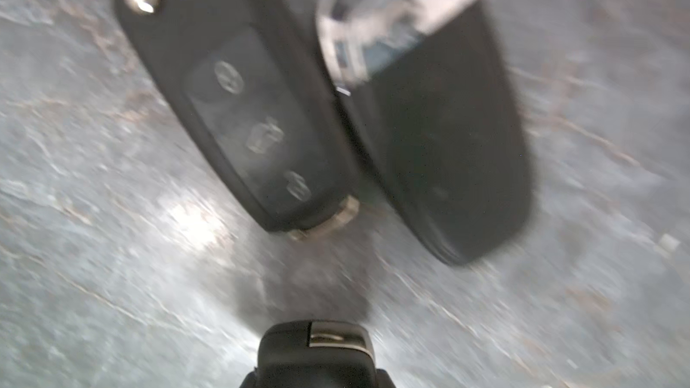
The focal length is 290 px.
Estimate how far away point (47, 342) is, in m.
0.10
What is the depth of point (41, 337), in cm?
10.3
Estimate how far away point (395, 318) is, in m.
0.11
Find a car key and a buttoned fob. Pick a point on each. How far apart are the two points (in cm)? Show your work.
Car key: pixel (232, 67), depth: about 6.2 cm
Buttoned fob: pixel (405, 35), depth: about 6.4 cm
Difference across the image: about 3.9 cm
Depth difference = 6.4 - 6.2 = 0.2 cm
Straight-line distance = sqrt(difference across the image^2 + depth difference^2) = sqrt(3.9^2 + 0.2^2) = 3.9 cm
